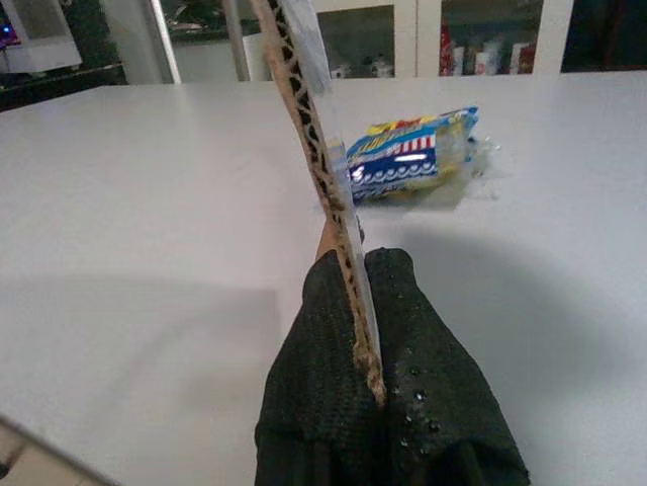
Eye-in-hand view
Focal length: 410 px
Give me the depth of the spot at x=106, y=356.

8.0 in.

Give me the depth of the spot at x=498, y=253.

9.3 in.

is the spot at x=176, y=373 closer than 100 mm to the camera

No.

